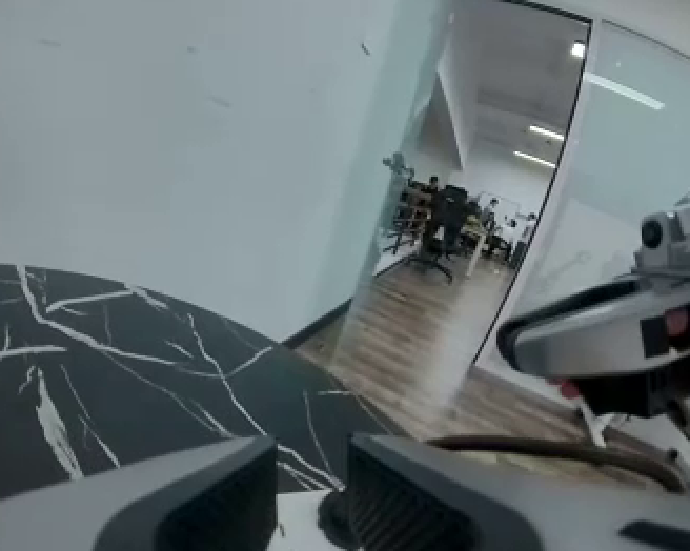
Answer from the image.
closer one? the spot at 64,261 / the spot at 125,297
Tell me briefly.
Answer: The spot at 125,297 is the nearer one.
Distance from camera to the spot at 531,207: does it exceed 300 cm? (yes/no)
Answer: yes
Estimate how far from the lens the spot at 322,118 is. Round it. Tell me briefly.
Answer: Close to 97 cm.
Relative to the camera, is the spot at 318,123 nearer than the spot at 457,240? (yes/no)
Answer: yes
How far is the spot at 322,118 away from the spot at 125,297? Round it. Tell me briefly.
Answer: Estimated: 87 cm.
